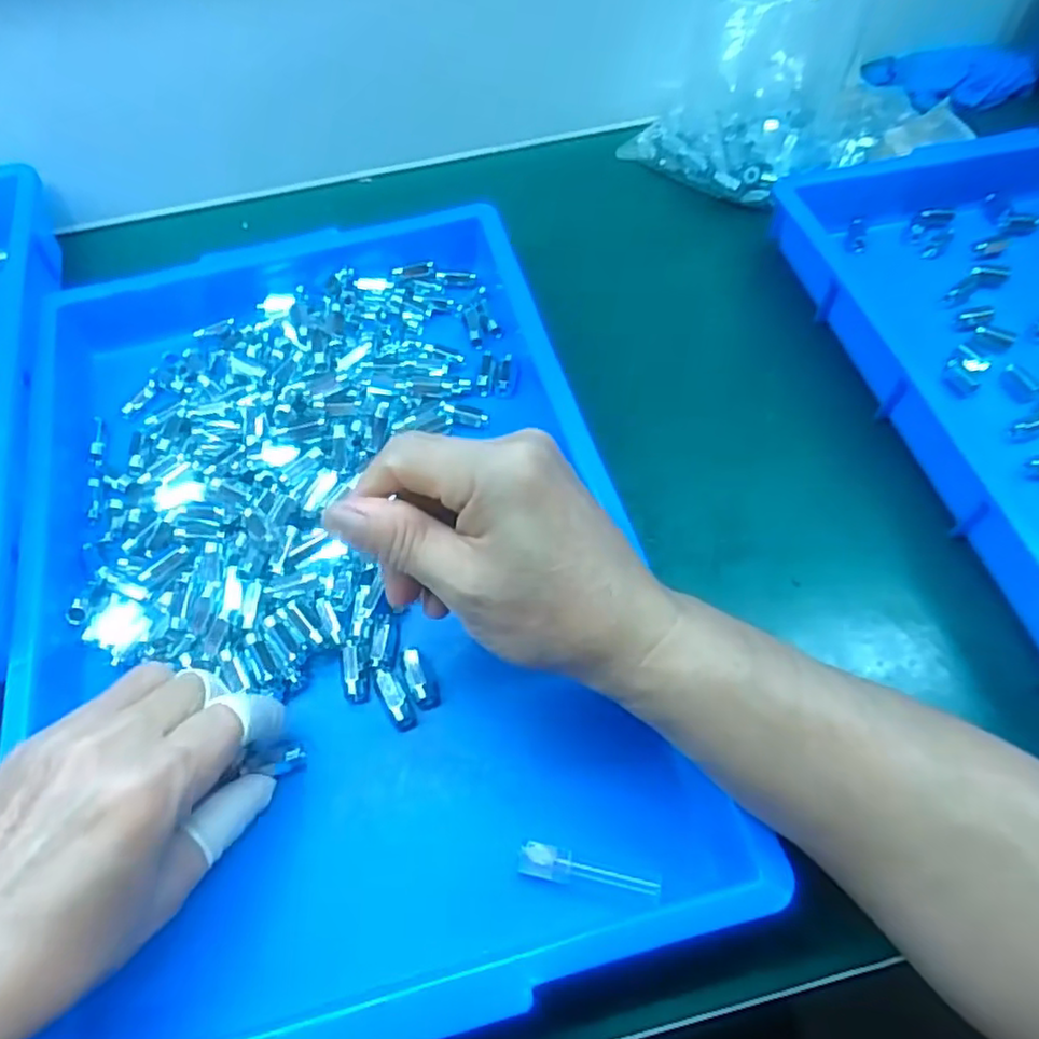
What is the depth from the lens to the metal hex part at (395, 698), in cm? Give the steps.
Edges: (380, 667), (410, 728)
Real span parallel to the image plane: about 3.2 cm
Span in the image = sqrt((410 - 380)^2 + (728 - 667)^2) = 68 px
Focal length: about 740 px
Distance from the camera = focal length * real span / span in the image = 740 * 3.2 / 68 = 34.8 cm
